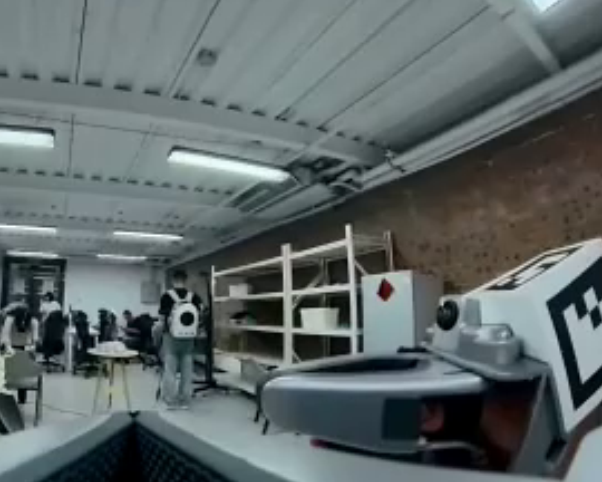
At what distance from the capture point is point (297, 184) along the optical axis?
429.4cm

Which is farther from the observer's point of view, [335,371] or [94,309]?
[94,309]

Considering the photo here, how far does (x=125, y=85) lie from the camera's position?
2284 mm

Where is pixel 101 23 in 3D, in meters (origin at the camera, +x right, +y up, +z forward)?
(-1.087, 1.412, 1.629)

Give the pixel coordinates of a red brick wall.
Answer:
(500, 188)

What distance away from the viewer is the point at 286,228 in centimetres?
538.9

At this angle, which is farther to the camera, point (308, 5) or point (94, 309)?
point (94, 309)

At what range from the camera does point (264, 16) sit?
78.03 inches

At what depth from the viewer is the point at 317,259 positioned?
4469mm

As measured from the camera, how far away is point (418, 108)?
11.016 feet

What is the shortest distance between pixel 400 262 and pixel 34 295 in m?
4.87

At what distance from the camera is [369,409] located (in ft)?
0.49

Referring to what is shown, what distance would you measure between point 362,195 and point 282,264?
1335 mm

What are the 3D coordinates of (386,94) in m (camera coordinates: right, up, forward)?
(0.815, 1.249, 3.088)

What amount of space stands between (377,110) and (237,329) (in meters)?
3.72

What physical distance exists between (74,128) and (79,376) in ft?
12.73

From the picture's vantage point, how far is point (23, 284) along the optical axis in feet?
12.13

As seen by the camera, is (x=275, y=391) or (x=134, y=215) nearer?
(x=275, y=391)
